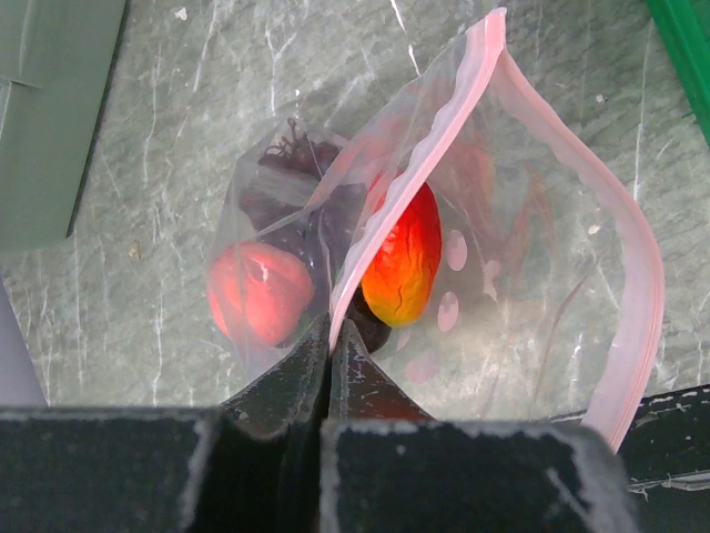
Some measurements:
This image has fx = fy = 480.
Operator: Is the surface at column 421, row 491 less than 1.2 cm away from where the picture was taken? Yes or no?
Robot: No.
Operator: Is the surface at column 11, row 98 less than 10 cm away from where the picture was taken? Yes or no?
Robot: No.
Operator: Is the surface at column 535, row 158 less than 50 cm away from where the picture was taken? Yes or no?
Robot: Yes.
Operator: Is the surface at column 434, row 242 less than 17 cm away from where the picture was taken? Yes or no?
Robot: No.
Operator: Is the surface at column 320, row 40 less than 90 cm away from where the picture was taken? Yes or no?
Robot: Yes.
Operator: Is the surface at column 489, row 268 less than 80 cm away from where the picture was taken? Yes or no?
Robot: Yes.
